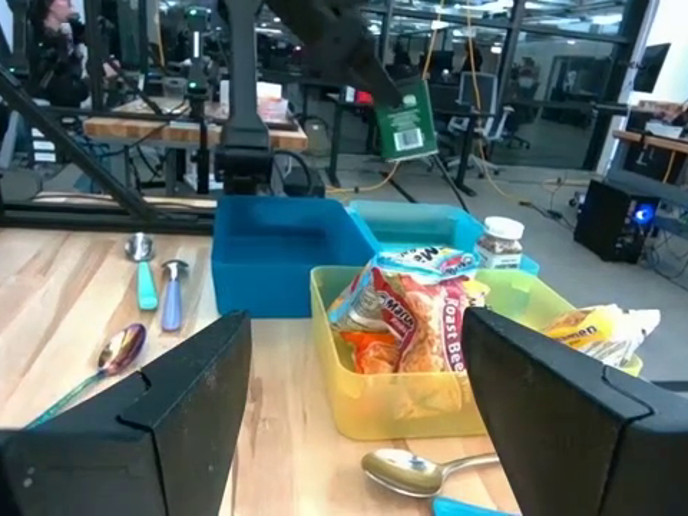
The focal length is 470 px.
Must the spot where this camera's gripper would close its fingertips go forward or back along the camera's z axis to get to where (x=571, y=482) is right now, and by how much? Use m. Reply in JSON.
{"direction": "back", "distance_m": 0.038}

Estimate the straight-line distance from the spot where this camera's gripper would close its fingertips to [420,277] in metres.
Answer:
0.277

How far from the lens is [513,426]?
0.284ft

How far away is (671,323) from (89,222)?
280.0cm

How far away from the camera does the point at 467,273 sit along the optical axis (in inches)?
16.34

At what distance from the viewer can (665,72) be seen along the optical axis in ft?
12.354

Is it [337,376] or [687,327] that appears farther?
[687,327]

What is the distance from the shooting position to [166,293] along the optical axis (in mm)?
519

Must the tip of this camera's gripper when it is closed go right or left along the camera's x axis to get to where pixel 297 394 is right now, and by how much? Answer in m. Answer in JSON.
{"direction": "left", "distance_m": 0.046}

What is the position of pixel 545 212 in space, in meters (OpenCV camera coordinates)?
(1.780, -0.401, 4.201)

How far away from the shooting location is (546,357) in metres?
0.080

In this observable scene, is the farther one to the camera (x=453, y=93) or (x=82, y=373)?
(x=453, y=93)

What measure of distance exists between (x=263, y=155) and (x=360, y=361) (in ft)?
1.237

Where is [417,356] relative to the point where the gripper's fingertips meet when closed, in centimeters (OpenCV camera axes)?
(4.9, 5.6, 24.3)

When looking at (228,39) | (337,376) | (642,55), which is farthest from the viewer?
(642,55)

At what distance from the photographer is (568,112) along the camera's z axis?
5.258 metres

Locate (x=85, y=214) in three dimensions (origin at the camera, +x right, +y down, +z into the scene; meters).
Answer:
(-0.398, -0.067, 0.696)

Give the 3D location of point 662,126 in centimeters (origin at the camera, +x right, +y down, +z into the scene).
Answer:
(227.0, -93.5, 338.9)

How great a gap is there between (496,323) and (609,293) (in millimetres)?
3058

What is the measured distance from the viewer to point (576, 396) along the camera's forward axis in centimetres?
6.9

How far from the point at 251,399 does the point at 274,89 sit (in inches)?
88.66

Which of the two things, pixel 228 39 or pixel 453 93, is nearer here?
pixel 228 39

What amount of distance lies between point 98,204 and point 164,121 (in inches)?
41.27

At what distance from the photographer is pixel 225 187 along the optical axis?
2.308 feet

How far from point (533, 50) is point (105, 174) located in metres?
5.254

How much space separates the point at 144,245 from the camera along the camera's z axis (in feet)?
2.025

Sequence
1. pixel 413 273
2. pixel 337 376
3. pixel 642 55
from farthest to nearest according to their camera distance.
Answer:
pixel 642 55
pixel 413 273
pixel 337 376
